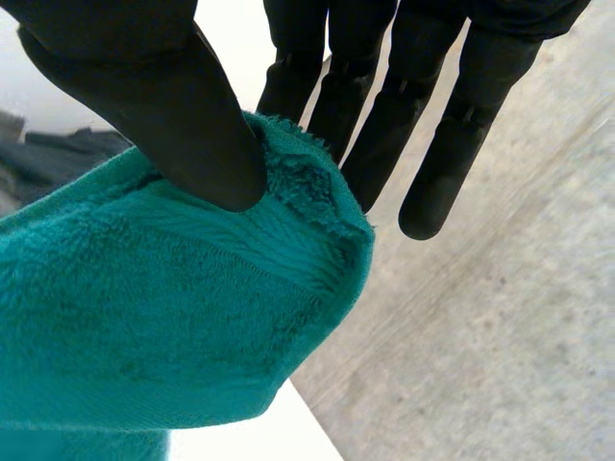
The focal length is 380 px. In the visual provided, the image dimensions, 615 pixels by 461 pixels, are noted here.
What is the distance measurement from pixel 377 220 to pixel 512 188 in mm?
252

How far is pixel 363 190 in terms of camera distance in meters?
0.142

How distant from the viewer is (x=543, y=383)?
0.573 meters

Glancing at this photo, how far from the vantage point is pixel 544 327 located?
59.1 cm

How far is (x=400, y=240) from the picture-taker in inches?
29.24

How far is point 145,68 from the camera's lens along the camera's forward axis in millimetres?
64

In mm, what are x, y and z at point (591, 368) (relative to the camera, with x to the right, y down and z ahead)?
(422, 207, 551)

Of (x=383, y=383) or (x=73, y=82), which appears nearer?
(x=73, y=82)

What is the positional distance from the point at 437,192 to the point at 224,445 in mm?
497

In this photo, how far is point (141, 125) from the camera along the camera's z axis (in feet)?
0.226

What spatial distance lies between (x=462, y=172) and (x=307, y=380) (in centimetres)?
70.9

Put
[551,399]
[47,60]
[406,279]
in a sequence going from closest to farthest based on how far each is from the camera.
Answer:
[47,60] → [551,399] → [406,279]

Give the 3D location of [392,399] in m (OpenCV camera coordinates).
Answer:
(0.157, 0.306, 0.670)

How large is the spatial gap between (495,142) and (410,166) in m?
0.160

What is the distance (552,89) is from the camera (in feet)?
2.238

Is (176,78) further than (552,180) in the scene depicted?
No

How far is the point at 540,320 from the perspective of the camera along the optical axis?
0.597 metres

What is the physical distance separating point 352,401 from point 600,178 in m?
0.572

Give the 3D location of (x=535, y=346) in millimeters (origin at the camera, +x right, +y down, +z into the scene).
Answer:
(364, 187, 590)

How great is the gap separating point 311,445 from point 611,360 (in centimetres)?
47.8

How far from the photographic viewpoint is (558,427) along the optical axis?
55.0cm

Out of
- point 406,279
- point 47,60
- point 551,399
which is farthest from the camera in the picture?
point 406,279

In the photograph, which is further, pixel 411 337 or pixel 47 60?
pixel 411 337
